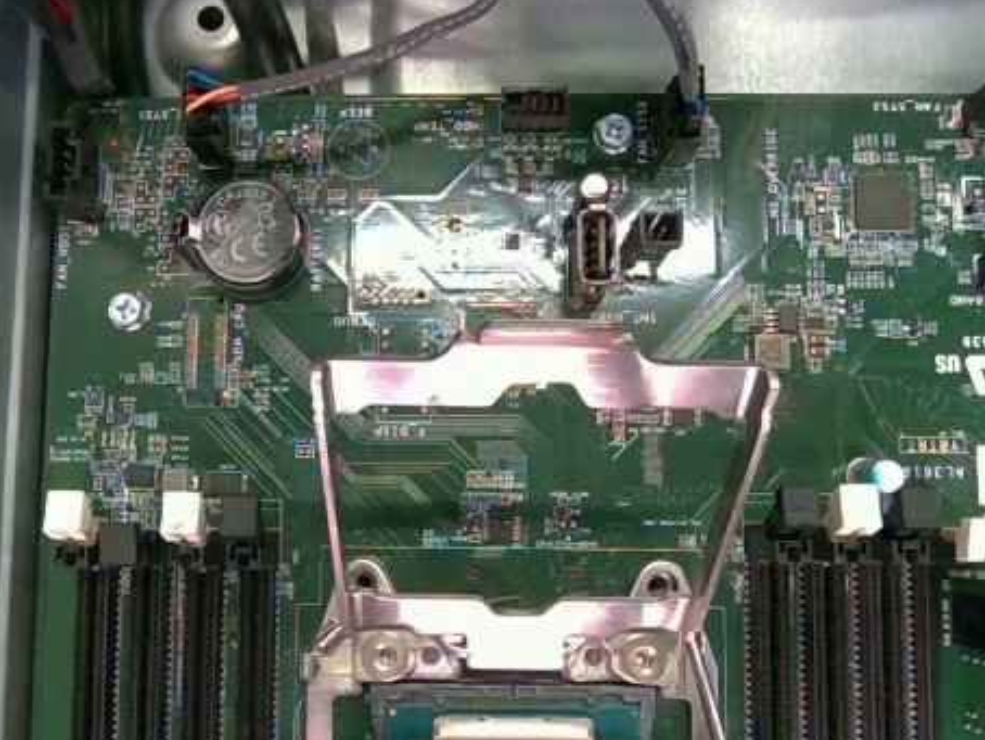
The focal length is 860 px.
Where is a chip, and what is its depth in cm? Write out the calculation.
Pixel: (881, 192)
Edges: (855, 202), (912, 202)
Size in the image = 912 - 855 = 57 px
True size ~ 1.1 cm
Distance = focal length * true size / size in the image = 860 * 1.1 / 57 = 16.6 cm
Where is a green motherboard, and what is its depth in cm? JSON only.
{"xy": [845, 222], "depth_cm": 16.5}
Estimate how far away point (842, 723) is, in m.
0.154
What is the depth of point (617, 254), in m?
0.165
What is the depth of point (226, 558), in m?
0.158
